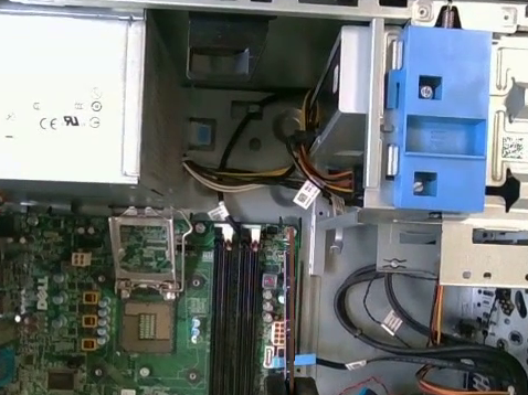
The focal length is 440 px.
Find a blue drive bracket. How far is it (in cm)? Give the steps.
Location: (440, 89)
Endpoints: (432, 210), (441, 27)
Apparent span = √((441 - 432)² + (210 - 27)²) = 183 px
Actual span ≈ 8.2 cm
Depth = focal length · actual span / apparent span = 440 · 8.2 / 183 = 19.7 cm
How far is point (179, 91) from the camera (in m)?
0.306
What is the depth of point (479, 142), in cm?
19.8
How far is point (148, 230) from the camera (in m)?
0.344
